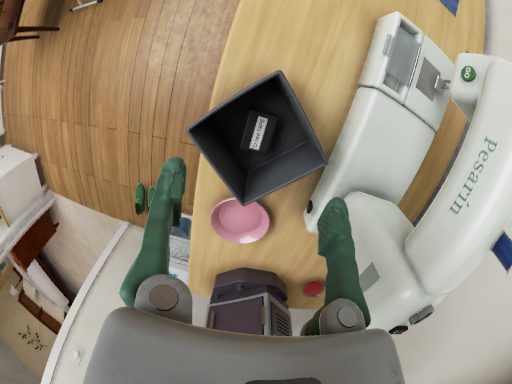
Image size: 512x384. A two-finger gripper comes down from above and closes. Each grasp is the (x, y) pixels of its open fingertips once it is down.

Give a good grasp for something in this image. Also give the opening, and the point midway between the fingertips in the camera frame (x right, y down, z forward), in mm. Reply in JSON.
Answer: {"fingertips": [[223, 93], [250, 140]], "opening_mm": 71, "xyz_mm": [-24, -94, 232]}

